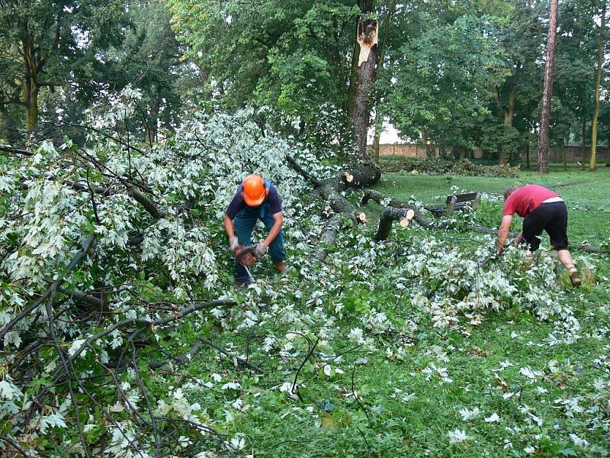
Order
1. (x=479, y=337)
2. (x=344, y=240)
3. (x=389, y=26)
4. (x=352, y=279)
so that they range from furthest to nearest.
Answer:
(x=389, y=26)
(x=344, y=240)
(x=352, y=279)
(x=479, y=337)

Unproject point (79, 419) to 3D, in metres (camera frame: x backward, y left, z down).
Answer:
(-2.12, 1.03, 0.87)

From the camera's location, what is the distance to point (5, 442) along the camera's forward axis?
1.93 m

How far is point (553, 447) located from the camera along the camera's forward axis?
2.36 m

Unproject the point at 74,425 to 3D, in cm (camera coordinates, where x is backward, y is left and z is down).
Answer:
(-222, 111, 94)

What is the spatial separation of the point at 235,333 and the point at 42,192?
180cm

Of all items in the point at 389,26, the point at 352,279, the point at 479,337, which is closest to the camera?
the point at 479,337

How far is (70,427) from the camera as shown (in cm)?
224

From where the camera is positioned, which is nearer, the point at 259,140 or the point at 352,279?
the point at 352,279

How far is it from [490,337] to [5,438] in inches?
135

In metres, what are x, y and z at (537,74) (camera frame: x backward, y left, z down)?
(-26.45, -13.34, -8.84)

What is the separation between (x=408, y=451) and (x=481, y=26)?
11886mm

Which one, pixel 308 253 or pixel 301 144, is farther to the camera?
pixel 301 144

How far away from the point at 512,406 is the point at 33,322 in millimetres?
2974

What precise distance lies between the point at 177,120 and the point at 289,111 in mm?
8924

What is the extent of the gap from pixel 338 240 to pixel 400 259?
107 centimetres

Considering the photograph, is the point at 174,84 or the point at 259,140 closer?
the point at 259,140

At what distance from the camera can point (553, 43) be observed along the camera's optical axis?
19297mm

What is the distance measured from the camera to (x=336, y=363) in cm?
337

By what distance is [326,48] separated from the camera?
43.1 feet

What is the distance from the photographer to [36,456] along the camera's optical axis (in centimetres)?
194

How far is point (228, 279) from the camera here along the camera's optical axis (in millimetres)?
4438

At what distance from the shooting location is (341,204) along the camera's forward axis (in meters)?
7.85
